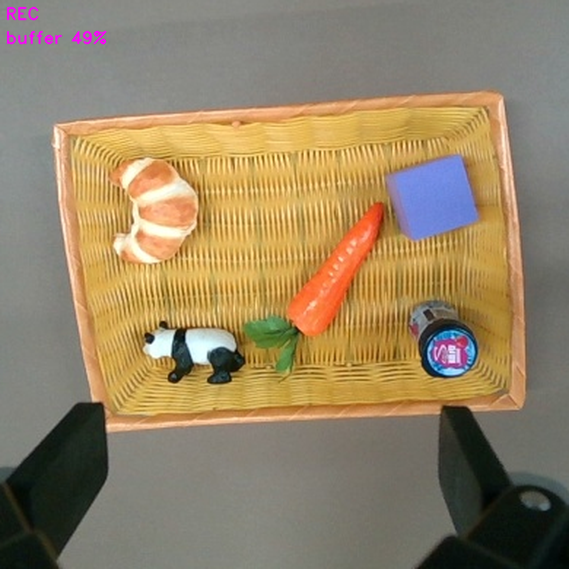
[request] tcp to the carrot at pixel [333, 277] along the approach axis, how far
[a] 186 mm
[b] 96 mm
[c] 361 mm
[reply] [c] 361 mm
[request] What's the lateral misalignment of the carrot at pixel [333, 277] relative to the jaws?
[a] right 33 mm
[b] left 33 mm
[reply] [a] right 33 mm
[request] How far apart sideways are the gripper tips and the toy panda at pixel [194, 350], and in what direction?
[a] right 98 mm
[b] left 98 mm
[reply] [b] left 98 mm
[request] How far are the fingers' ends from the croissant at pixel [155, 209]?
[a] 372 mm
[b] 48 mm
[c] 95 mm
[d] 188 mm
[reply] [a] 372 mm
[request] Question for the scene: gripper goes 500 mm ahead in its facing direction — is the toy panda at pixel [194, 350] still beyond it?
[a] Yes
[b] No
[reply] [b] No
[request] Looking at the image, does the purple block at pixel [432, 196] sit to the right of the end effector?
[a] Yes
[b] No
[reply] [a] Yes
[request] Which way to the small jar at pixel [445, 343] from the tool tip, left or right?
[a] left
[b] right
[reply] [b] right
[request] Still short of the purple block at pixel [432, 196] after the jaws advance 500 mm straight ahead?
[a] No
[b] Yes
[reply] [a] No
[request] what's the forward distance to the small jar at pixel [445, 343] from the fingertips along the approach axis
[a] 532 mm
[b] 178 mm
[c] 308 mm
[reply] [c] 308 mm
